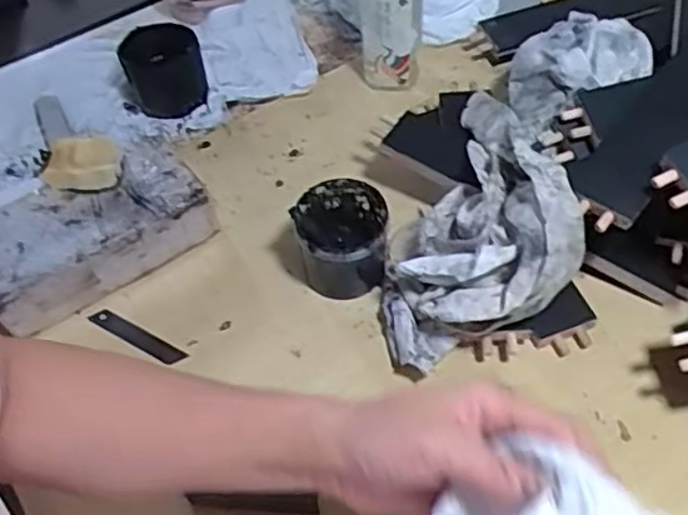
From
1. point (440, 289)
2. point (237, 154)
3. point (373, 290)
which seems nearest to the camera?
point (440, 289)

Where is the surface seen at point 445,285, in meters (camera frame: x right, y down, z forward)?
(0.080, 0.022, 0.569)

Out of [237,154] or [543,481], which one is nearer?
[543,481]

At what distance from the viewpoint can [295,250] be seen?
2.161 feet

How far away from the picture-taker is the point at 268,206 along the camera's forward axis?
703mm

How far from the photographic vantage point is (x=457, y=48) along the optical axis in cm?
80.3

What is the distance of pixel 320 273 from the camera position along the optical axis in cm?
63.8

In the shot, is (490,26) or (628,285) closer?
(628,285)

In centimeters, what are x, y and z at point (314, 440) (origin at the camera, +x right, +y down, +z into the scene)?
(-1.4, 9.0, 35.6)

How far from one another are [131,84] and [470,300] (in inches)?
18.24

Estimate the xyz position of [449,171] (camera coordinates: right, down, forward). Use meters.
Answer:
(0.092, -0.074, 0.630)

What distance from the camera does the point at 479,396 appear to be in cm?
34.4

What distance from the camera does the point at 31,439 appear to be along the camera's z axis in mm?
388

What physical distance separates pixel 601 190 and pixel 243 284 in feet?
1.031

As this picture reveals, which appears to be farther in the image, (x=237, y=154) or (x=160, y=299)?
(x=237, y=154)

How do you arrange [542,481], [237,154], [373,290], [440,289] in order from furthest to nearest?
[237,154] → [373,290] → [440,289] → [542,481]

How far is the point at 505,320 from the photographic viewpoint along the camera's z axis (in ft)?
1.845

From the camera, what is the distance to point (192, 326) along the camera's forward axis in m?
0.633

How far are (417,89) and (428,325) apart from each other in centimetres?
29.0

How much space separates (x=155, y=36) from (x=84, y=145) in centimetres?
20.1

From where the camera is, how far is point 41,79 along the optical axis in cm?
86.1

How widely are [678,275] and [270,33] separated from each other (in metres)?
0.508

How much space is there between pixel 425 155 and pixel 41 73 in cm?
50.5
